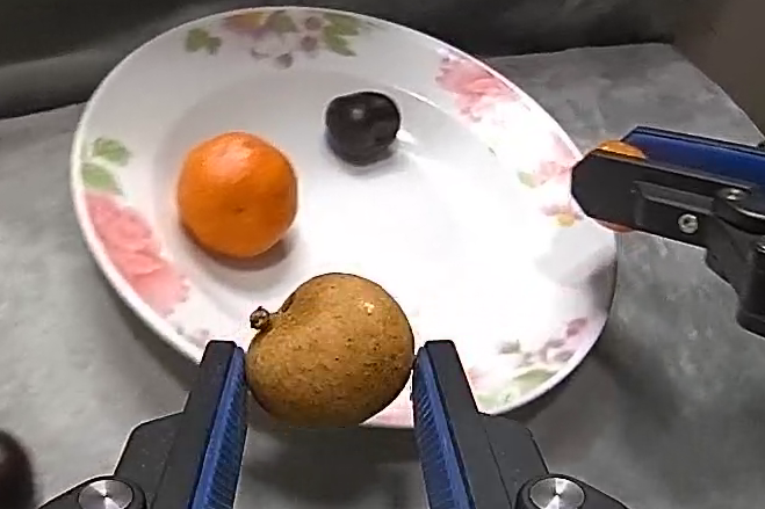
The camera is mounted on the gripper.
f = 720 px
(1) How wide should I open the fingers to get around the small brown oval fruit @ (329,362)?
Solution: ~28mm
